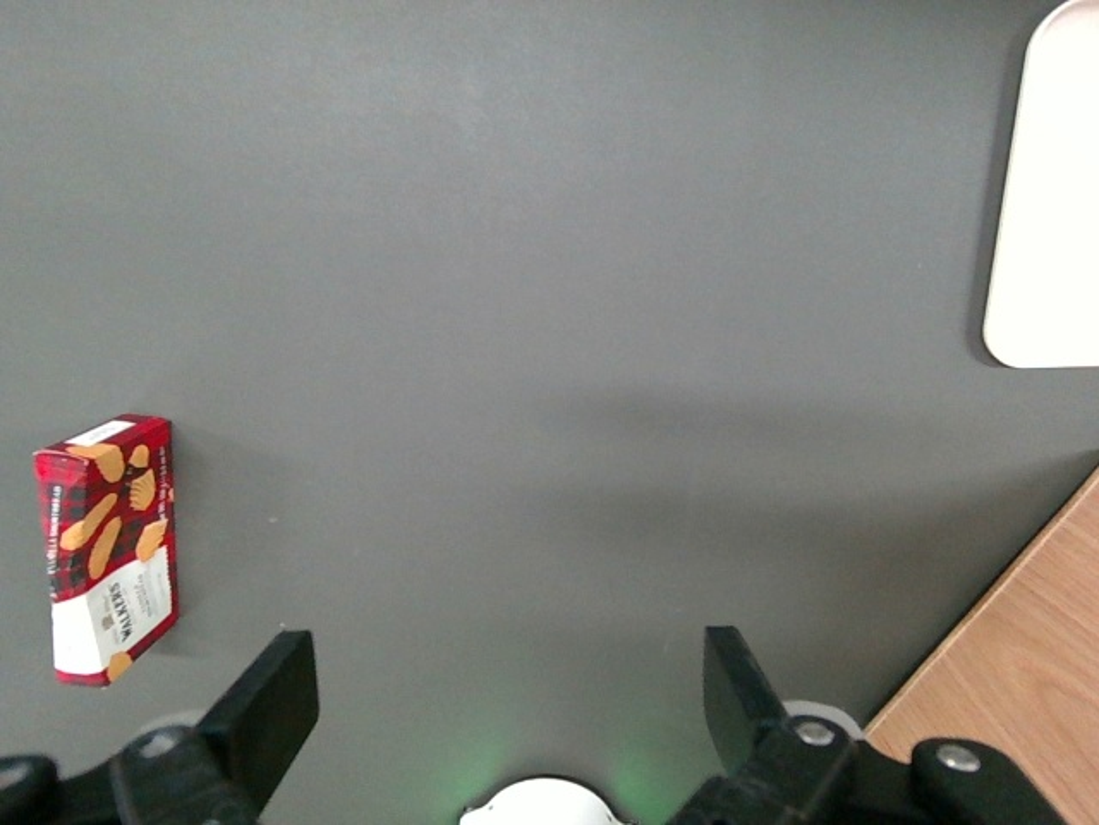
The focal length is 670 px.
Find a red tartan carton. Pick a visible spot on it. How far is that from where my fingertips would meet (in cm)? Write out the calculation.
Where the fingertips would meet: pixel (504, 635), depth ≈ 16.3 cm
Red tartan carton: pixel (105, 480), depth ≈ 52.9 cm
Forward = object depth − fingertip depth = 52.9 − 16.3 = 36.6 cm
Right of the fingertips ≈ -34.7 cm
Down from the fingertips ≈ -0.5 cm
Distance = √(forward² + right² + down²) = √(36.6² + (-34.7)² + (-0.5)²) = 50.4 cm
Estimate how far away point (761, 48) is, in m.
0.49
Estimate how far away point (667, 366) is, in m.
0.56
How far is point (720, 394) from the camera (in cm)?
56.8
